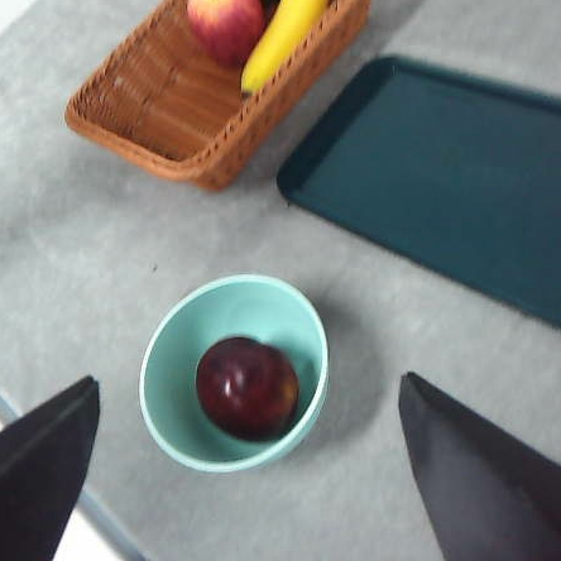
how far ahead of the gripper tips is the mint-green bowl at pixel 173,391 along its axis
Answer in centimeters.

20.3 cm.

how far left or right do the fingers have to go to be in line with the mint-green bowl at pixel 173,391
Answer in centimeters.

Left: 4.8 cm.

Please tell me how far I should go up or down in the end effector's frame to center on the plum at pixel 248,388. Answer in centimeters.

Down: 11.3 cm.

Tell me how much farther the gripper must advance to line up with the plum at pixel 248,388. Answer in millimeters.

167 mm.

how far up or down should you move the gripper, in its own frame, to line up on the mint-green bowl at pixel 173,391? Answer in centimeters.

Down: 13.9 cm.

